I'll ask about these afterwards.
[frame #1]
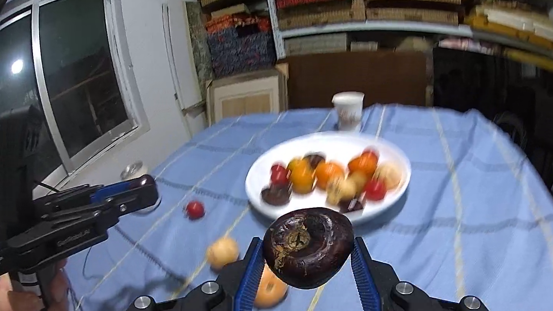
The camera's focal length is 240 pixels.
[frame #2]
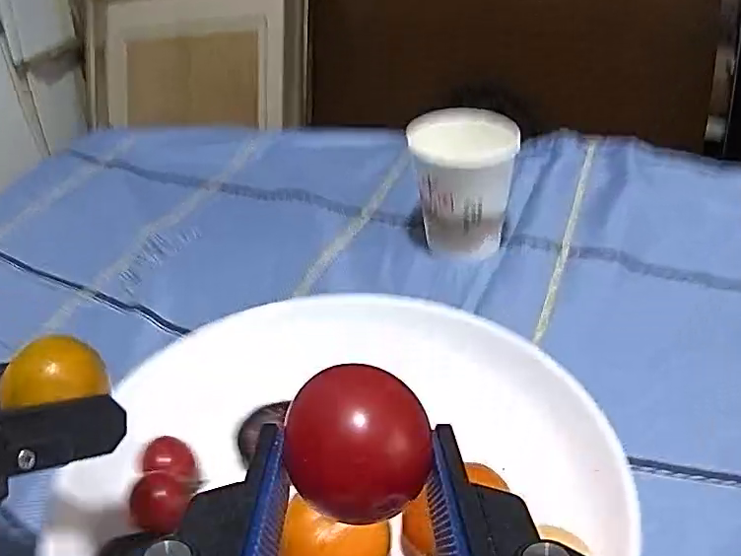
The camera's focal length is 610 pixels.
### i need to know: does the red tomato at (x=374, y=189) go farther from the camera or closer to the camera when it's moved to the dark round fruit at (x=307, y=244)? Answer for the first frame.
closer

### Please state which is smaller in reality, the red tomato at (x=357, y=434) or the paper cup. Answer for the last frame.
red tomato

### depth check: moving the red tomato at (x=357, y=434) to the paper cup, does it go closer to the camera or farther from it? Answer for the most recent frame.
farther

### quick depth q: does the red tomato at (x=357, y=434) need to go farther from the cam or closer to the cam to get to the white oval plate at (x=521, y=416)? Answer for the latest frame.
farther

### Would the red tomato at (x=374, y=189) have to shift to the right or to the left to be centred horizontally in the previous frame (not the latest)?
left

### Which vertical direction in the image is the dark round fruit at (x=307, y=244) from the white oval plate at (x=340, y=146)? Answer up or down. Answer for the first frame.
down

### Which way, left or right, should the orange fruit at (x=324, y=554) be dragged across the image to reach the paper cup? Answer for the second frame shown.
right

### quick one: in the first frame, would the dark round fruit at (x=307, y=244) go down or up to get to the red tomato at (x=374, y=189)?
up

